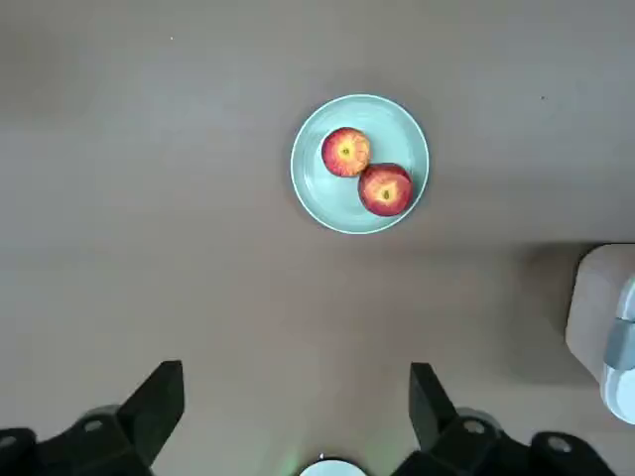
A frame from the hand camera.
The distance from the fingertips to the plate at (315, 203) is 44cm.
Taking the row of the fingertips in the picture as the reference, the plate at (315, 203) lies above it.
